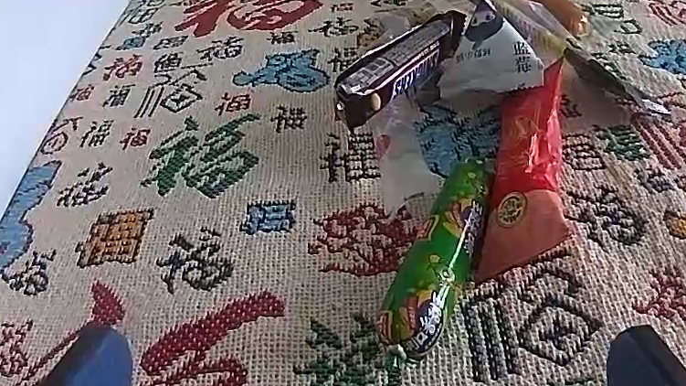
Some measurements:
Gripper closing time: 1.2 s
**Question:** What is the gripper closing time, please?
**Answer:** It is 1.2 s.

**Question:** To pick up the green tube seen at (434, 254), how wide is it across?
**Answer:** I'd put it at 0.9 inches.

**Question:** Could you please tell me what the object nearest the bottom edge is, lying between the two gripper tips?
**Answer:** It is a shiny green tube-shaped package with colourful printing.

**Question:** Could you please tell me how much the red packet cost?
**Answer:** Sorry, the photo doesn't show its price.

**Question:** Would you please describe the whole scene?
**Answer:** Several packaged items, including a dark-wrapped bar, a white packet, a red packet and a shiny green tube-shaped package, lie together on a beige woven cloth. The cloth is covered in colourful Chinese characters and patterns. Two dark gripper tips show at the bottom corners.

